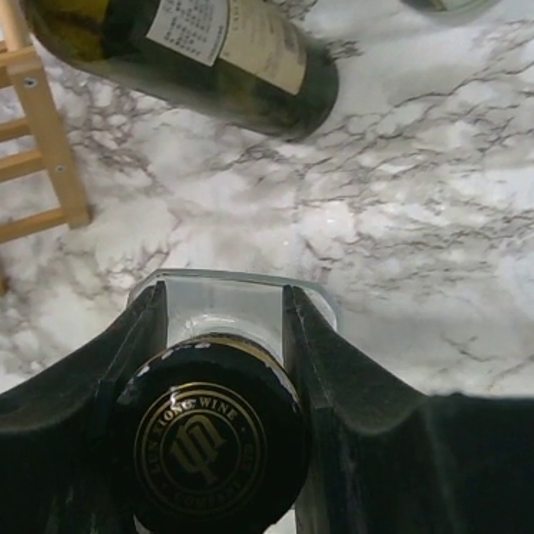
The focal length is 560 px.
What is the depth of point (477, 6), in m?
0.325
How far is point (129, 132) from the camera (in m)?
0.505
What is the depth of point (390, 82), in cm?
36.7
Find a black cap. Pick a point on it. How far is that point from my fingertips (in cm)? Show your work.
Where the fingertips would meet: at (229, 301), depth: about 14.9 cm
Black cap: at (208, 424), depth: about 8.1 cm
Forward = object depth - fingertip depth = 8.1 - 14.9 = -6.8 cm
Right of the fingertips: about -0.1 cm
Down from the fingertips: about 0.9 cm
Distance = sqrt(forward^2 + right^2 + down^2) = sqrt((-6.8)^2 + (-0.1)^2 + 0.9^2) = 6.9 cm
